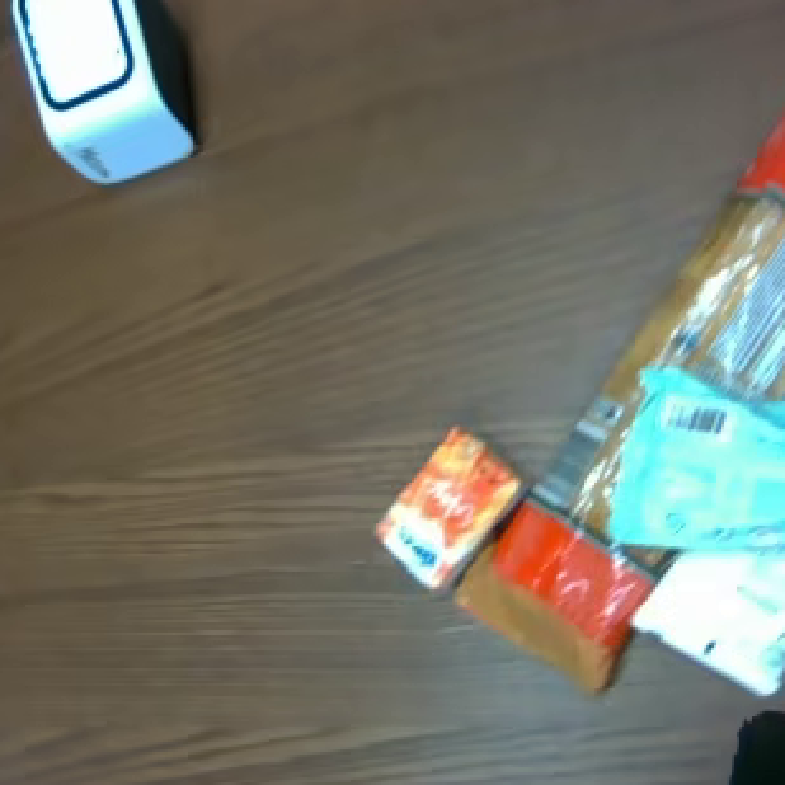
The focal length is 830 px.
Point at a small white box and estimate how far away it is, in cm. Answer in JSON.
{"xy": [105, 54], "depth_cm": 52.3}
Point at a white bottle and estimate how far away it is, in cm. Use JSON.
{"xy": [732, 608], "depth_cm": 37.9}
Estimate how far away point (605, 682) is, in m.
0.388
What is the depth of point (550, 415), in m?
0.453
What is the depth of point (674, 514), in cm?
36.9
